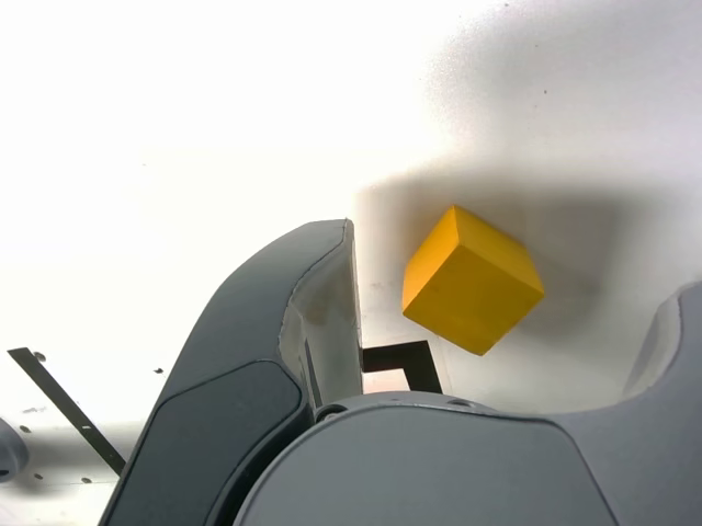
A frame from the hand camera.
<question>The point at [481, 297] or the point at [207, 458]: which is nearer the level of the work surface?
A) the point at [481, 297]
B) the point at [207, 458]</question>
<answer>A</answer>
